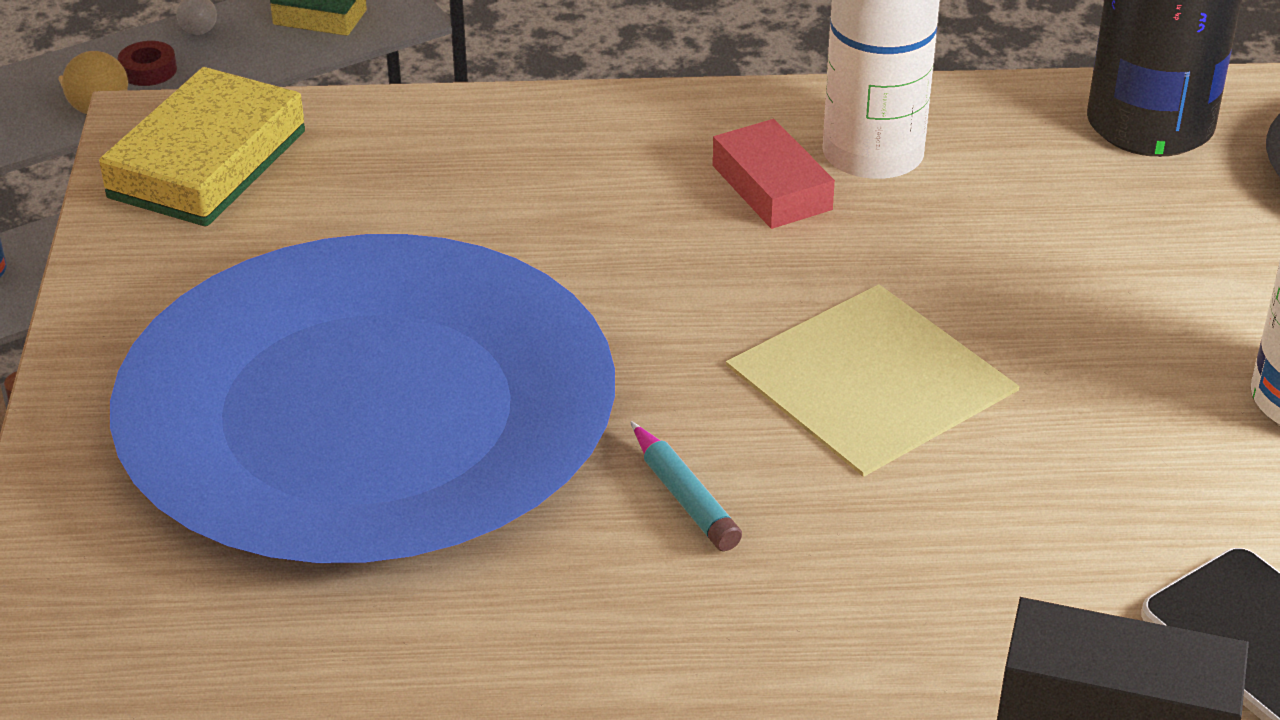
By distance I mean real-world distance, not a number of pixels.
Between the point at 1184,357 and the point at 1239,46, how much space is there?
6.909 ft

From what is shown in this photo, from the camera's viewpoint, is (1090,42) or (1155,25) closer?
(1155,25)

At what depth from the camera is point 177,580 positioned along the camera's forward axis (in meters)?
1.028

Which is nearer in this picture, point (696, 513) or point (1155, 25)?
point (696, 513)

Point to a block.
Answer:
(773, 173)

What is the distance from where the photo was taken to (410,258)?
1195 millimetres

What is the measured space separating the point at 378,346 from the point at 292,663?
0.220 m

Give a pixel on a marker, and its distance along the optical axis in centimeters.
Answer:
(688,491), 105.5 centimeters

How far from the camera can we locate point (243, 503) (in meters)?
1.053

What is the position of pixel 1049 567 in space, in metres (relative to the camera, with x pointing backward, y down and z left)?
(-1.034, 0.098, -0.194)

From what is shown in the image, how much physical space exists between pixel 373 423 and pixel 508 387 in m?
0.073

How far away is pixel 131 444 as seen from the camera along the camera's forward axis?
1076mm

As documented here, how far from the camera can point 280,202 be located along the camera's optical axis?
1.260 m

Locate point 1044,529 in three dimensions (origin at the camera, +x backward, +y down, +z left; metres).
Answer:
(-1.054, 0.082, -0.195)

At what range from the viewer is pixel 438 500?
1.058 m

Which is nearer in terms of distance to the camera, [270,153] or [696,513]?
[696,513]

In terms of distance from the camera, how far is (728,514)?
1062mm

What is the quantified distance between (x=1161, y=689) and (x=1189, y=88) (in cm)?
50.3

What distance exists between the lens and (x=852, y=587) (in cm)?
102.4
